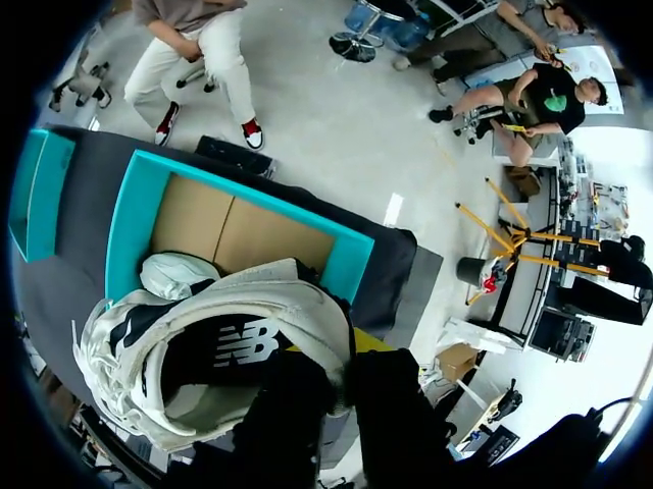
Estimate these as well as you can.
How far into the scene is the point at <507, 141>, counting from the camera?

~3.9 feet

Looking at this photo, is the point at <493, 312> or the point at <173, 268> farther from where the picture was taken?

The point at <493, 312>

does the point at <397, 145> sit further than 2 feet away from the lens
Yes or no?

Yes

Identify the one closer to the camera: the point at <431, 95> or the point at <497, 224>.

The point at <431, 95>

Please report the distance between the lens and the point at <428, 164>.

~4.7 feet

